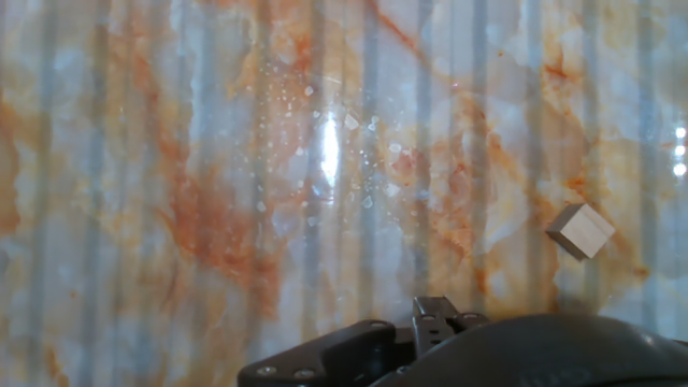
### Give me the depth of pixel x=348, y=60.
40.7cm.

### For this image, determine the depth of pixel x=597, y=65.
40.1cm.

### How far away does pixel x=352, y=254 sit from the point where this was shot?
39.9cm.

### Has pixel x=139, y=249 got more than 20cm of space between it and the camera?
Yes.

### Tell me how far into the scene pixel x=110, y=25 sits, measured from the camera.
41.4cm.

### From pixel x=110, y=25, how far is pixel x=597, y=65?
40.8cm.

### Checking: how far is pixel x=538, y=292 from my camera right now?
39.3cm.

